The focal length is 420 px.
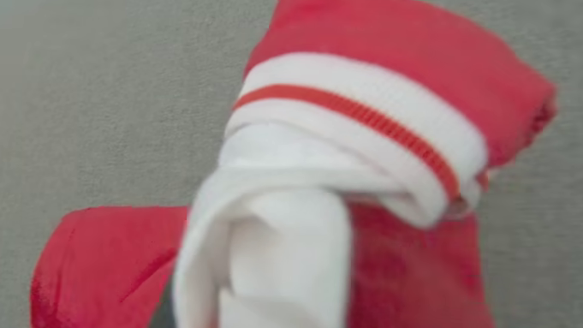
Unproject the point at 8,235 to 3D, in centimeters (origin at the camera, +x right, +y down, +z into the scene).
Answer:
(-22.0, 5.7, 31.1)

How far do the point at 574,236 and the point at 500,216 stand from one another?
0.026 m

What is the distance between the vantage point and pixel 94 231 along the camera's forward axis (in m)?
0.241

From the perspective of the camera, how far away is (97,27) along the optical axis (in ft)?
1.229

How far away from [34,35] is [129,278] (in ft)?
1.160

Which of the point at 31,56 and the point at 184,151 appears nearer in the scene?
the point at 184,151

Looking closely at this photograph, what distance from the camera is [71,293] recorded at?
0.234m

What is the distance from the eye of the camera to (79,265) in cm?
23.7

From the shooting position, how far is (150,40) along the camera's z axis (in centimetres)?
33.0

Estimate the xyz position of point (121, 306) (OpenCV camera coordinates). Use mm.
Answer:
(-88, 74, 219)

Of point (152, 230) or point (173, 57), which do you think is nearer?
point (152, 230)

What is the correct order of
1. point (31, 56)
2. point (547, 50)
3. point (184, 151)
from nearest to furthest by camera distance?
point (547, 50)
point (184, 151)
point (31, 56)

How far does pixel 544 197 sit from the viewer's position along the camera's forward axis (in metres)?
0.188

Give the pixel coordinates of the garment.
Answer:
[371, 65]

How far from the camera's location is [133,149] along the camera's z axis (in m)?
0.286

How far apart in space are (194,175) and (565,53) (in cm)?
20.1

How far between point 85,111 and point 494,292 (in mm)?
301

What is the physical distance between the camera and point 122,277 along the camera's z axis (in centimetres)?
22.4
